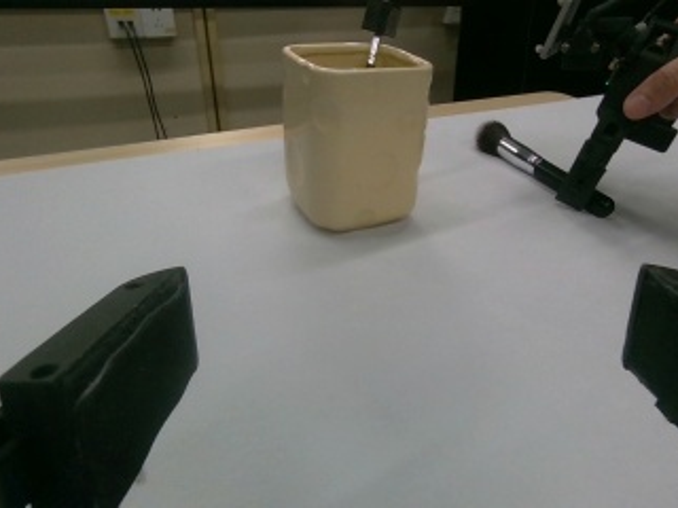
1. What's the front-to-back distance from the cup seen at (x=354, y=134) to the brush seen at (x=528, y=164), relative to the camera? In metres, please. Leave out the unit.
0.127
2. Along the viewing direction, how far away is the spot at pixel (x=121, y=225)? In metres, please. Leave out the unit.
0.322
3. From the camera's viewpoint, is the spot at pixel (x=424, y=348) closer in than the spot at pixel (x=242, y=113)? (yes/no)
Yes
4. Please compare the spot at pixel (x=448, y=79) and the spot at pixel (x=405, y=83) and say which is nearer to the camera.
spot at pixel (x=405, y=83)
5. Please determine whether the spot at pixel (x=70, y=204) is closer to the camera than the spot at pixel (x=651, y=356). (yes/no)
No
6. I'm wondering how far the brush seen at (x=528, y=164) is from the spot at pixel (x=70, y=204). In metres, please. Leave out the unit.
0.372
